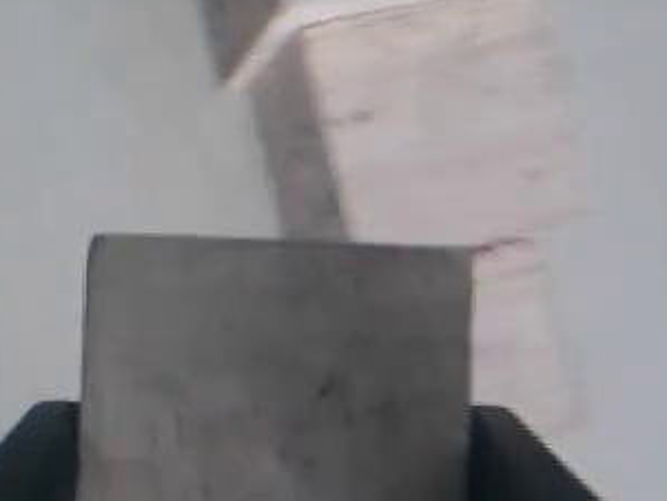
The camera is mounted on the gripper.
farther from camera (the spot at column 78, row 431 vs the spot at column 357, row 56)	The spot at column 357, row 56.
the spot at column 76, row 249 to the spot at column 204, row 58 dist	6cm.
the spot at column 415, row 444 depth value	10cm.
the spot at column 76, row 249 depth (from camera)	29cm.
